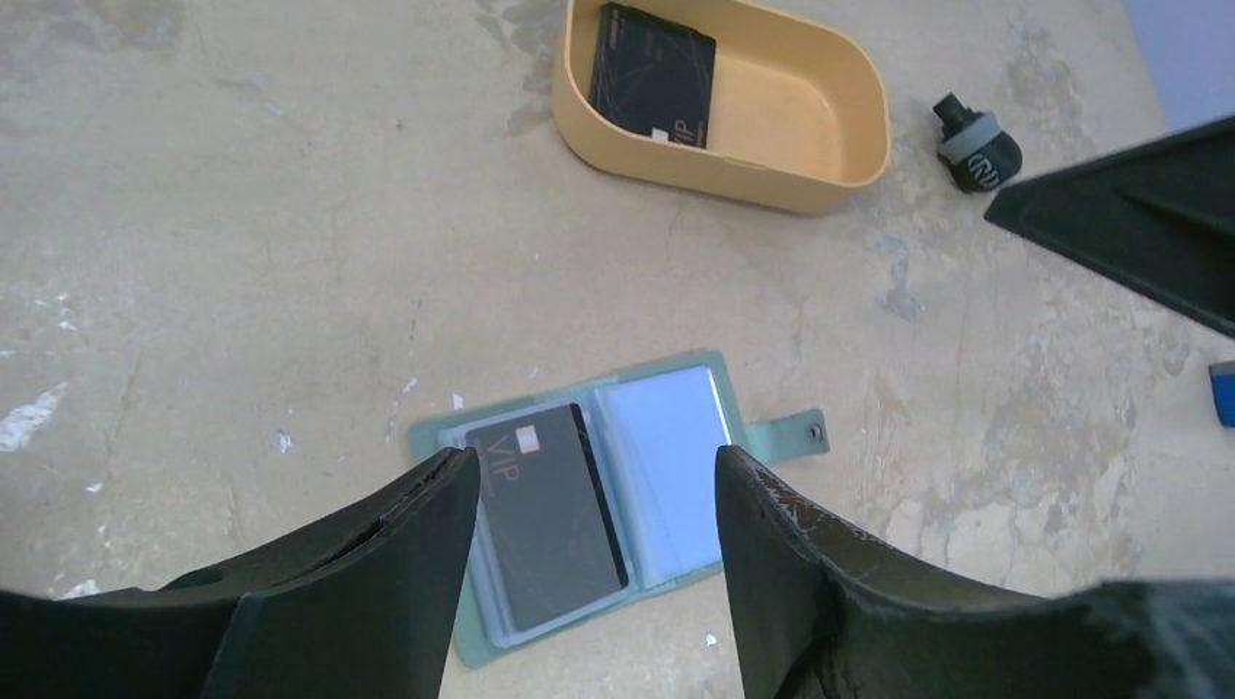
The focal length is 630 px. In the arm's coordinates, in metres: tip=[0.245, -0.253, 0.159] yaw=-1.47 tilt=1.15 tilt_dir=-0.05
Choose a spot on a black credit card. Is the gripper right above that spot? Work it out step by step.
Black credit card: at (542, 494)
Spot straight below the gripper: (506, 496)
Offset right in the picture ≈ 0.016 m
Offset up in the picture ≈ 0.001 m
Picture right, in the arm's axes = (cos(yaw), sin(yaw)) = (cos(-1.47), sin(-1.47)) = (0.101, -0.995)
Picture up, in the arm's axes = (-sin(yaw), cos(yaw)) = (0.995, 0.101)
Move = offset right × picture right + offset up × picture up = 0.016 × (0.101, -0.995) + 0.001 × (0.995, 0.101) = (0.003, -0.016) m
New position = tip + move = (0.245, -0.253) + (0.003, -0.016) = (0.248, -0.269) m
Length of the move = √(0.003² + (-0.016)²) = 0.016 m
Lined up (within 0.02 m)? 0.016 < 0.02, so yes
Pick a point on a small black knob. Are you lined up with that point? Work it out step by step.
Small black knob: at (979, 152)
Spot straight below the gripper: (506, 496)
Offset right in the picture ≈ 0.285 m
Offset up in the picture ≈ 0.221 m
Picture right, in the arm's axes = (cos(yaw), sin(yaw)) = (cos(-1.47), sin(-1.47)) = (0.101, -0.995)
Picture up, in the arm's axes = (-sin(yaw), cos(yaw)) = (0.995, 0.101)
Move = offset right × picture right + offset up × picture up = 0.285 × (0.101, -0.995) + 0.221 × (0.995, 0.101) = (0.249, -0.261) m
New position = tip + move = (0.245, -0.253) + (0.249, -0.261) = (0.494, -0.514) m
Length of the move = √(0.249² + (-0.261)²) = 0.361 m
Lined up (within 0.02 m)? 0.361 ≥ 0.02, so no
